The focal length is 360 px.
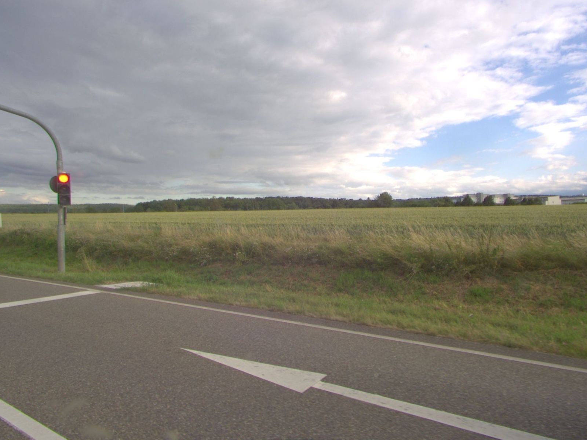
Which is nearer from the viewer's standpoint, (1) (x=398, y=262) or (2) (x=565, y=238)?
(1) (x=398, y=262)

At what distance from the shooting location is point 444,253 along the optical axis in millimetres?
9384

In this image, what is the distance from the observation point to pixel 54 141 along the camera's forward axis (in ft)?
43.2

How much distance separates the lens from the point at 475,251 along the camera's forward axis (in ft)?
29.3

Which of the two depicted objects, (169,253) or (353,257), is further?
(169,253)

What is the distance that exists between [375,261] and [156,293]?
572 centimetres

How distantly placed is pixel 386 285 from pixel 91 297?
697cm

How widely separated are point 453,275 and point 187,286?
6.84 metres

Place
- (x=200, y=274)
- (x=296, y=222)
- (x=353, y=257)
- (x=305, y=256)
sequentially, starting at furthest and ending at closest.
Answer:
(x=296, y=222) → (x=200, y=274) → (x=305, y=256) → (x=353, y=257)

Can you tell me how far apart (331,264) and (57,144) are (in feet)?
34.5

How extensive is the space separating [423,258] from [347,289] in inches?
86.1

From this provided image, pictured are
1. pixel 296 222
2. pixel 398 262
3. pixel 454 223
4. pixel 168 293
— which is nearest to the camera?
pixel 168 293

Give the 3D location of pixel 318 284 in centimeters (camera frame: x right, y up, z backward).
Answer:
(73, -175, -1013)

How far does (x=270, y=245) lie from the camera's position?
1246 cm

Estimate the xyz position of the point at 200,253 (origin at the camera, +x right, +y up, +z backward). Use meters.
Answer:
(-3.50, -1.21, -13.69)

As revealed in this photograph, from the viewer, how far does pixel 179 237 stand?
15.3 meters

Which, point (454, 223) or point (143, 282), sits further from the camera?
point (454, 223)

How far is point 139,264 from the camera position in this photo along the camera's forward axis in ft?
48.7

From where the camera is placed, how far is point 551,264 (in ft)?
26.9

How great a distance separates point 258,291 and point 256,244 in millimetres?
3012

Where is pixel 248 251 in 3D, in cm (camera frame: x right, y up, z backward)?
(-158, -108, -1265)

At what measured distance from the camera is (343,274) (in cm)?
1016

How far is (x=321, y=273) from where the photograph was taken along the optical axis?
1060 centimetres
